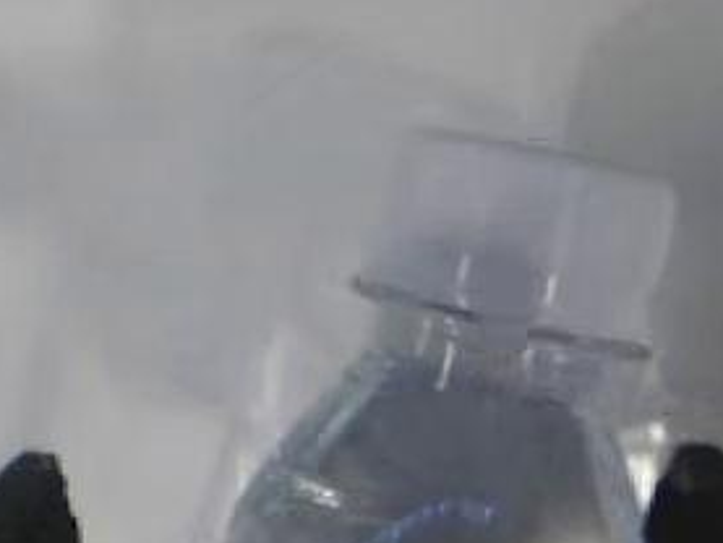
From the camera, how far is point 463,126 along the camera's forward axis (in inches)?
6.66

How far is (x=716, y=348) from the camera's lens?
0.16 meters

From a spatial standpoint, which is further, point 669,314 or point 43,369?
point 43,369

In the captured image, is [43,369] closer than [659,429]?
No

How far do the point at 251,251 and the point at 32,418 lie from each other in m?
0.04

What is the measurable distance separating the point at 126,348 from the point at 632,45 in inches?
3.25

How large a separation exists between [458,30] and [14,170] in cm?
7.0

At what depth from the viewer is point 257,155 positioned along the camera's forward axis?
7.01 inches

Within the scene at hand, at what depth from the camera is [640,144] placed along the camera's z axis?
16.2 cm

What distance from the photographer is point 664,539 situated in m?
0.11

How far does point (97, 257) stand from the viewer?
0.19m

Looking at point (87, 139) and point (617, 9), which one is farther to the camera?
point (87, 139)

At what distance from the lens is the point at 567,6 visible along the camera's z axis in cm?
16.5

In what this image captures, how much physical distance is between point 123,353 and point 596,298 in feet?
0.22

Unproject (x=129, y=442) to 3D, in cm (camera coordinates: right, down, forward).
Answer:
(-3.3, 2.5, 18.5)

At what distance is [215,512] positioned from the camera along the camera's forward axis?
0.595 ft

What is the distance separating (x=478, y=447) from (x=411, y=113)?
4.5cm

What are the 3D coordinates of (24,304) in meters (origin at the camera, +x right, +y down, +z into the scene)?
(-0.050, 0.005, 0.190)

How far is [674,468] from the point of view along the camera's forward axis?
4.42 inches

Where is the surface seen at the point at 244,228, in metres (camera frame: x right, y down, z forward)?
(-0.016, -0.006, 0.179)
